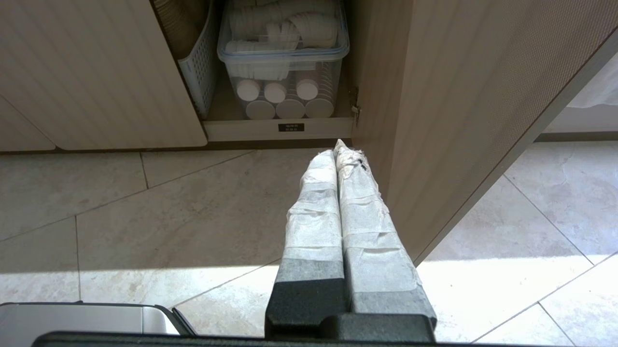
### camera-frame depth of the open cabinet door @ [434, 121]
38.9 cm

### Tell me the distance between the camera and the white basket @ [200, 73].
80.1 cm

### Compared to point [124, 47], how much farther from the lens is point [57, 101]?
11.2 cm

